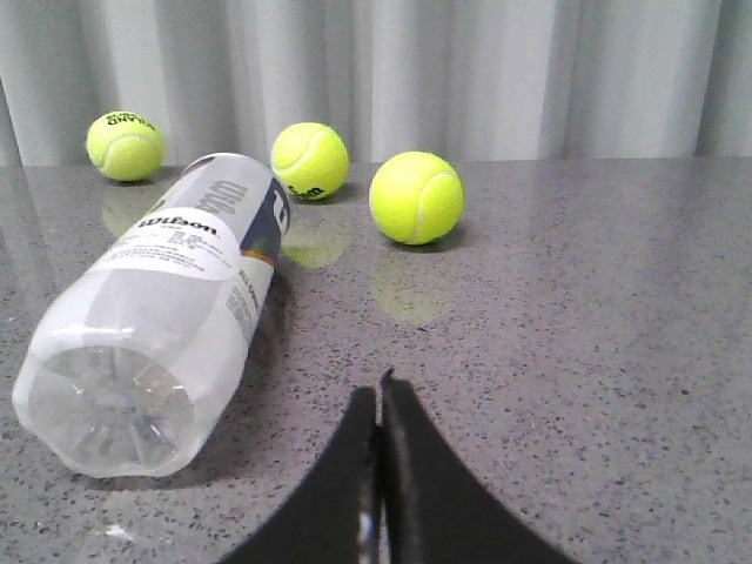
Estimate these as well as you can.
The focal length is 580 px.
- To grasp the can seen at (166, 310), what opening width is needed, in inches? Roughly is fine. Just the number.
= 3
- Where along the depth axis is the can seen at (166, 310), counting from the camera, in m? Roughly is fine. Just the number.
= 0.21
